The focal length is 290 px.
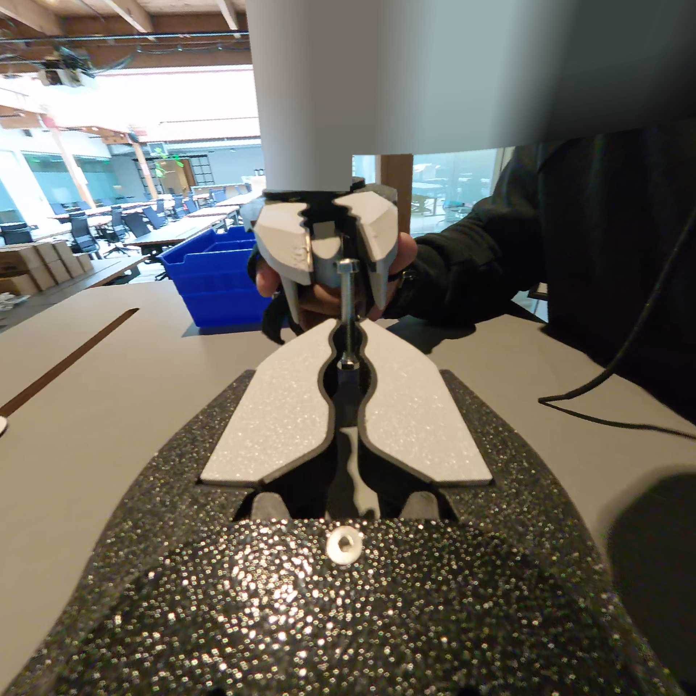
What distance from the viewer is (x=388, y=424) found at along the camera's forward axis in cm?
7.8

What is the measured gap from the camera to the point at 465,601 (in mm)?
44

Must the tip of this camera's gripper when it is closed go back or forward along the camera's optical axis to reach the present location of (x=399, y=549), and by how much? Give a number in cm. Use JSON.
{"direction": "back", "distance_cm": 9.4}

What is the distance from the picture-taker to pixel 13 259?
1.886 m

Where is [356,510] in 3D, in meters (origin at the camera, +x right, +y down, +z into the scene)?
(0.005, 0.099, 0.178)

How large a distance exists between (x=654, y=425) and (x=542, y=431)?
0.278 ft

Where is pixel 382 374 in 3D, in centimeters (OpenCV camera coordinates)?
(1.1, 0.9, 9.5)

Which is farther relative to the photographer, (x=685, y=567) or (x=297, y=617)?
(x=685, y=567)

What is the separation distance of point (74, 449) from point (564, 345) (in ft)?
1.547

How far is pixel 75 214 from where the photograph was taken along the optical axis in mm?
4600

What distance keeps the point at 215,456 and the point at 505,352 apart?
0.320 metres

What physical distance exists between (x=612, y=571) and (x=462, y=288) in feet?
0.878

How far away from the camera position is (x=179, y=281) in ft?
1.204

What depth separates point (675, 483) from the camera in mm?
182

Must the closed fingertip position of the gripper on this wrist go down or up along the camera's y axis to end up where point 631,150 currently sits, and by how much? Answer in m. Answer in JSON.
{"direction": "up", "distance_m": 0.141}

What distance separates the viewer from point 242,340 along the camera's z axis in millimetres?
373

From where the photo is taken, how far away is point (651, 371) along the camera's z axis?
0.823 feet

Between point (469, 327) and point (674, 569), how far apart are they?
258mm

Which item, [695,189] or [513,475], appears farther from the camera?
[695,189]

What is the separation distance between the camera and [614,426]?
22.2 cm

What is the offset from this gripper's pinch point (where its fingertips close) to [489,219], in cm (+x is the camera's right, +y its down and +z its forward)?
(16.6, -14.0, 19.7)

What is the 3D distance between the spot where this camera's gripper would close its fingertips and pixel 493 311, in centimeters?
30.7

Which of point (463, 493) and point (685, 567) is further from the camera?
point (685, 567)

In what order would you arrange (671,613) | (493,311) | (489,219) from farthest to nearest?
1. (493,311)
2. (489,219)
3. (671,613)

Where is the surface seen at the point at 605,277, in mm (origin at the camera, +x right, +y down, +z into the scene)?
(230, -63, 260)

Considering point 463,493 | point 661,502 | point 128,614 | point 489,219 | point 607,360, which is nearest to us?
point 128,614

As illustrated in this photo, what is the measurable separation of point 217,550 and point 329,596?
20 millimetres
